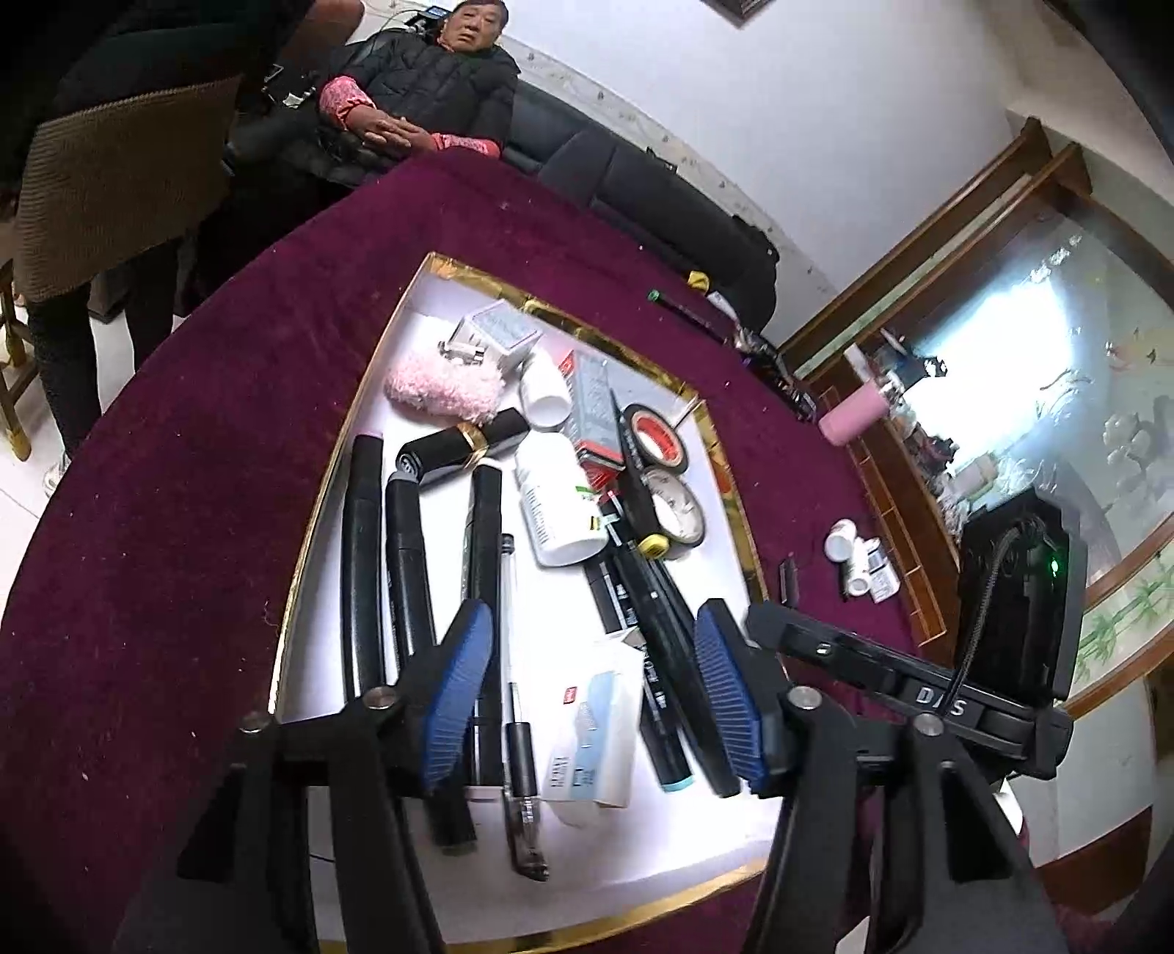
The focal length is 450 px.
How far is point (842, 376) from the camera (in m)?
1.433
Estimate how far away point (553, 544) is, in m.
0.192
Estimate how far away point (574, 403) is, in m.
0.255
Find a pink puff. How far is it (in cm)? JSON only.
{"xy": [430, 382], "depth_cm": 19.0}
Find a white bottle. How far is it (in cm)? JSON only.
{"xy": [560, 508], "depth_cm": 19.6}
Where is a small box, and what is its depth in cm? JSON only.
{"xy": [593, 432], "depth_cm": 24.4}
